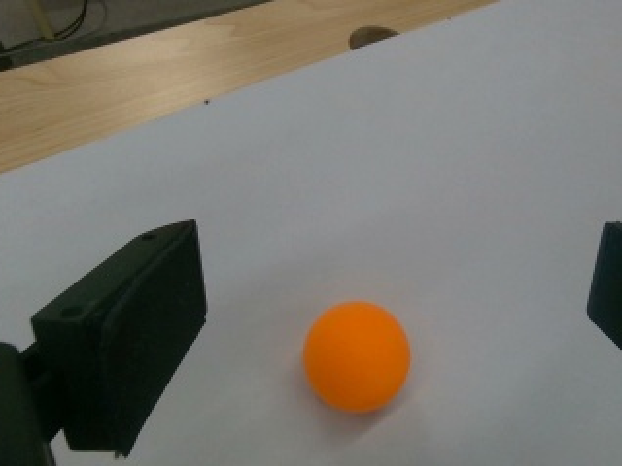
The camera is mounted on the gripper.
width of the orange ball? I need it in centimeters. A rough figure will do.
approx. 4 cm

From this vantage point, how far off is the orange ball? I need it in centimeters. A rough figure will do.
approx. 15 cm

